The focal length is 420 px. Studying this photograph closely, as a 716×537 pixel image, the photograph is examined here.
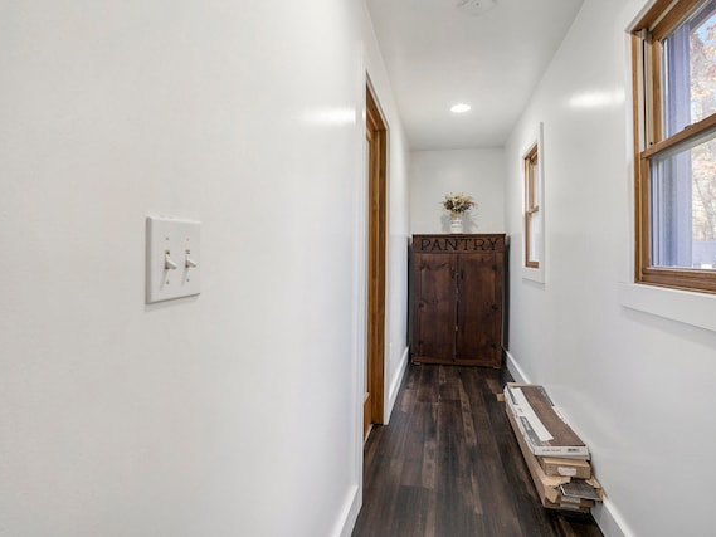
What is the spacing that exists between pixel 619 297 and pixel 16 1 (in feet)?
6.58

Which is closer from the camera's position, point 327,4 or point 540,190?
point 327,4

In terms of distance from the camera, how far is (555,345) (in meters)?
2.79

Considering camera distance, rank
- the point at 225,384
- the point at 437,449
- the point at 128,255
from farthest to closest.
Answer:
the point at 437,449
the point at 225,384
the point at 128,255

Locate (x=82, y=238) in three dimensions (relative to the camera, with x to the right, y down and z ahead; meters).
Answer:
(-0.30, -0.03, 0.45)

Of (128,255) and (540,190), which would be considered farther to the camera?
(540,190)

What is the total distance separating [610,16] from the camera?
1859 millimetres

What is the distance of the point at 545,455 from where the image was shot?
2.12 metres

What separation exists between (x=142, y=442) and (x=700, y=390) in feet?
4.77

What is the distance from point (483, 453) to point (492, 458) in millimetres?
69

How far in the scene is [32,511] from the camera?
1.33 ft

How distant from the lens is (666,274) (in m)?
1.51

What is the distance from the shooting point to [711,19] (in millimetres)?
1316

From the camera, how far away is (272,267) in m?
0.98

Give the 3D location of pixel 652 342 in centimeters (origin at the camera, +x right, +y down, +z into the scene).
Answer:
(104, 26, 152)

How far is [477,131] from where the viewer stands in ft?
14.8

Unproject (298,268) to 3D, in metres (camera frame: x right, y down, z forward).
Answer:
(-0.16, 0.00, 1.17)

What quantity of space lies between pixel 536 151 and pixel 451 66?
113 centimetres

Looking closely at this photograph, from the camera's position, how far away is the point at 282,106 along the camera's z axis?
1025 mm

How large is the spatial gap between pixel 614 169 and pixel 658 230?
14.0 inches

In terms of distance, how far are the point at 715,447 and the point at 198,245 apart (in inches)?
56.5

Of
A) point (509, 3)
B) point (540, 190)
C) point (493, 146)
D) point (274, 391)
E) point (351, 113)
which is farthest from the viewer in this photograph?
point (493, 146)

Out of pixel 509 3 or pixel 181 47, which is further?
pixel 509 3
